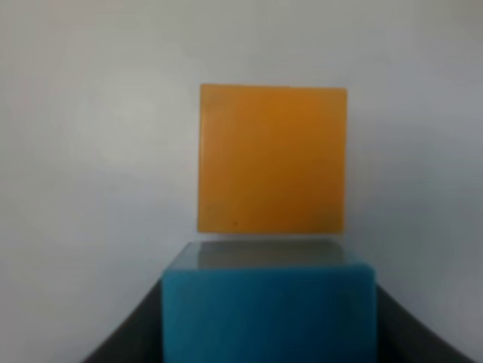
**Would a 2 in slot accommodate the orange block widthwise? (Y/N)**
Y

